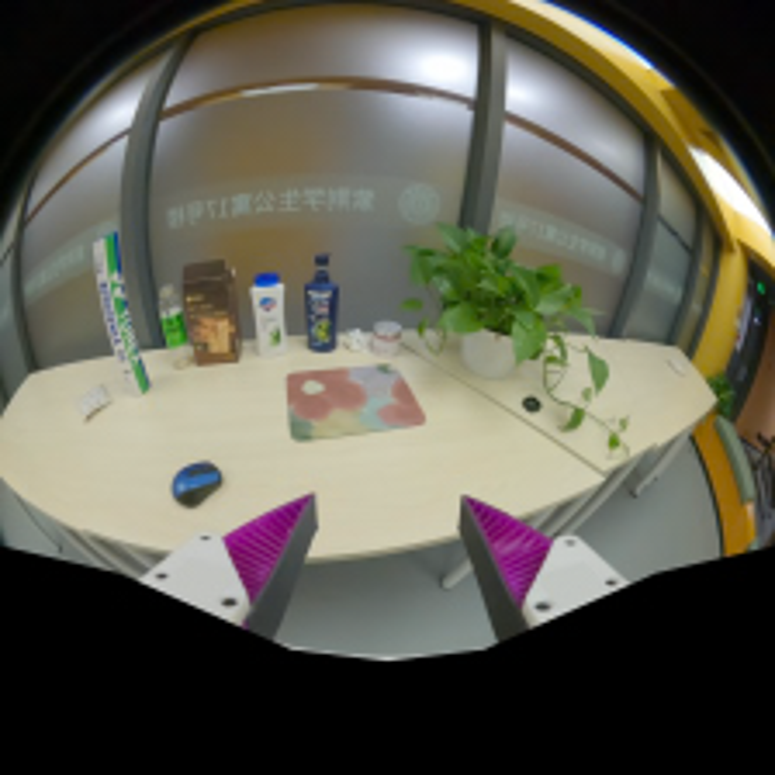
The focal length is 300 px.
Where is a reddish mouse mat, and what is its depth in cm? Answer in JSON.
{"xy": [354, 403], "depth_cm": 60.1}
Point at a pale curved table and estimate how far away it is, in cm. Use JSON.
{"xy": [365, 486], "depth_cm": 44.9}
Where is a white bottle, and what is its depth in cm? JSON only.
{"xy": [268, 313], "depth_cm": 63.6}
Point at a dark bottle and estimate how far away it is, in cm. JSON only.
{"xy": [323, 306], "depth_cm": 66.6}
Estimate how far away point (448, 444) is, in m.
0.537
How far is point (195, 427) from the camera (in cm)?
49.2
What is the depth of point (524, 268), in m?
0.510
